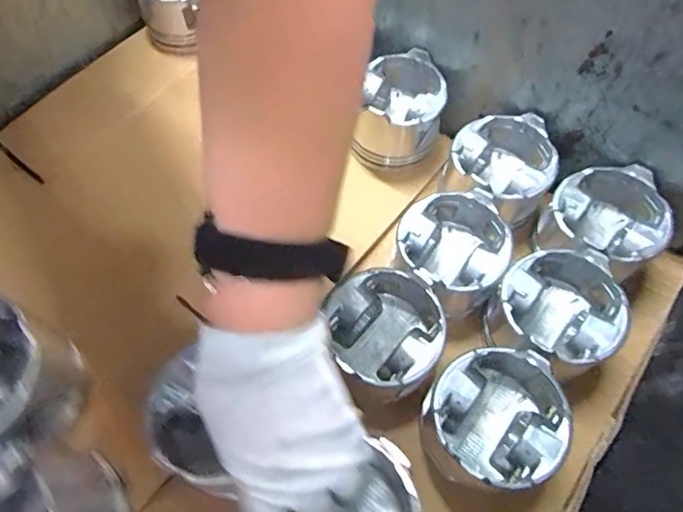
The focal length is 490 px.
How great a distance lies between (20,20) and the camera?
0.567 metres

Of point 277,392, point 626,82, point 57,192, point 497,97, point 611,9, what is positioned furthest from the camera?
point 57,192

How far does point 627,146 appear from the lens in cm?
45.9

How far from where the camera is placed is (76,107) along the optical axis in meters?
0.666

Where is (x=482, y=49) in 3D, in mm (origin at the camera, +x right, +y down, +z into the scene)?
(137, -202, 481)

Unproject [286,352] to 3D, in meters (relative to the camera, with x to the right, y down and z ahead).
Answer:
(-0.030, 0.052, 0.258)

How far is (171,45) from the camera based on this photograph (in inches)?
25.75

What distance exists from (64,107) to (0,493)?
55.6 cm

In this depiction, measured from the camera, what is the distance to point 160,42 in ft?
2.150

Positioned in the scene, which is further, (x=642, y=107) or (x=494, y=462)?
(x=642, y=107)

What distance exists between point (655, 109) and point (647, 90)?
0.018 m

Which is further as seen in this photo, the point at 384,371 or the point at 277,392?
the point at 384,371

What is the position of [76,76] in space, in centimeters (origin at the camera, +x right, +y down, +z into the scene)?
(-37.1, -25.0, 66.3)

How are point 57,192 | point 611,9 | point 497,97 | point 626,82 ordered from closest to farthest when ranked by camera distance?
point 611,9 < point 626,82 < point 497,97 < point 57,192

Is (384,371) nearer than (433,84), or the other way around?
(384,371)

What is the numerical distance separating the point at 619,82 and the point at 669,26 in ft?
0.201

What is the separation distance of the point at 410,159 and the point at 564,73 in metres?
0.183

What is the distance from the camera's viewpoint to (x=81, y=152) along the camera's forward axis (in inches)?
26.18

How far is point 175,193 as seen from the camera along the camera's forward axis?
2.285ft

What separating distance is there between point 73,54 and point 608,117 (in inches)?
25.84

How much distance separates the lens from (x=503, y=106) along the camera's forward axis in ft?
1.678

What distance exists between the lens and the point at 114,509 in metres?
0.293

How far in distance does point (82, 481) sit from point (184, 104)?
21.53 inches
